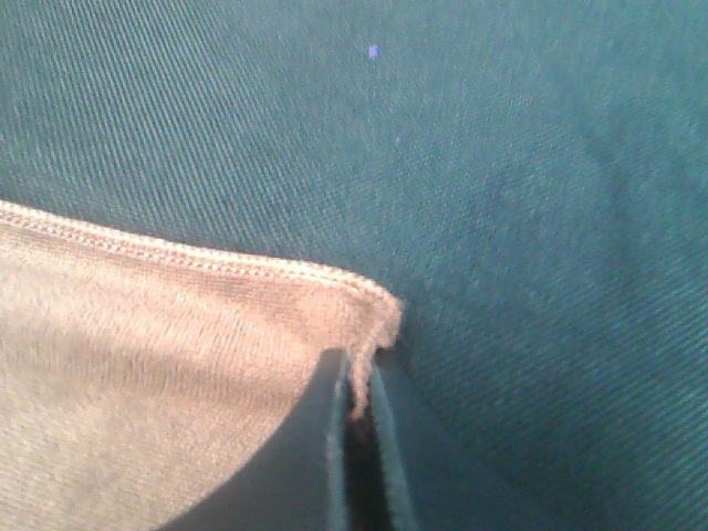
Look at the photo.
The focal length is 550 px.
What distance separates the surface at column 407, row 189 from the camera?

It's roughly 15.8 centimetres from the lens.

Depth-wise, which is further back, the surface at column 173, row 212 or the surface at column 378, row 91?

The farther one is the surface at column 378, row 91.

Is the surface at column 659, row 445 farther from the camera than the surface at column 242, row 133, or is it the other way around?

I think the surface at column 242, row 133.

